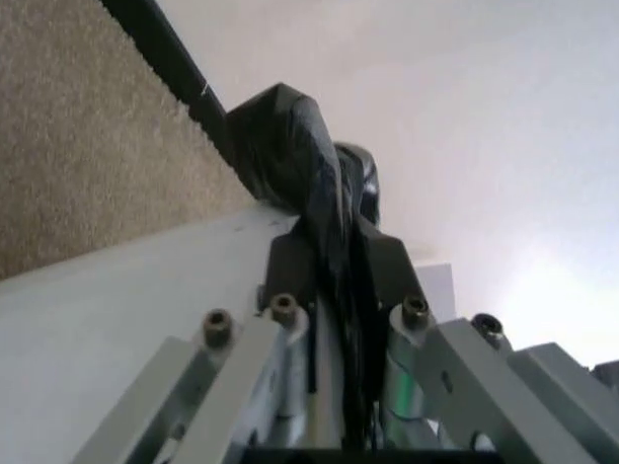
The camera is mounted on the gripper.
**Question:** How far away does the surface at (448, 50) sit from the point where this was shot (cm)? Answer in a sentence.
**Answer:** Its depth is about 40.8 centimeters.

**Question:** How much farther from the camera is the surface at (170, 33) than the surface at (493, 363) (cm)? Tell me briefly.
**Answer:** Estimated 31.8 centimeters.

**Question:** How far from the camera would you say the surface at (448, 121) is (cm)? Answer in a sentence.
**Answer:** Its depth is about 50.8 centimeters.

